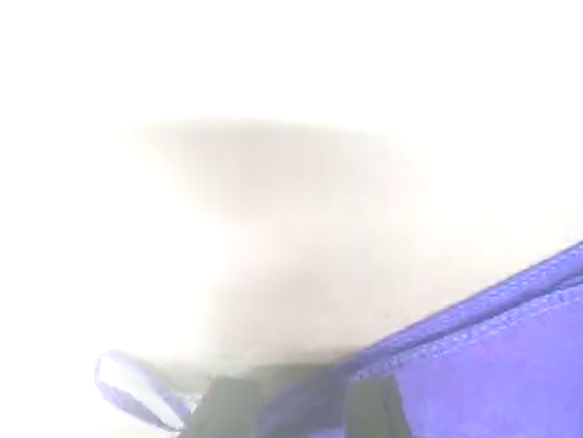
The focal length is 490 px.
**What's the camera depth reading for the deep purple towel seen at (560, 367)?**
0.172 meters

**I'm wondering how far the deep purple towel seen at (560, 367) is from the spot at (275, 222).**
0.120 meters

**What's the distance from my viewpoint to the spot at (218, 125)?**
0.157 meters

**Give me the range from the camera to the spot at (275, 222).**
0.165 meters

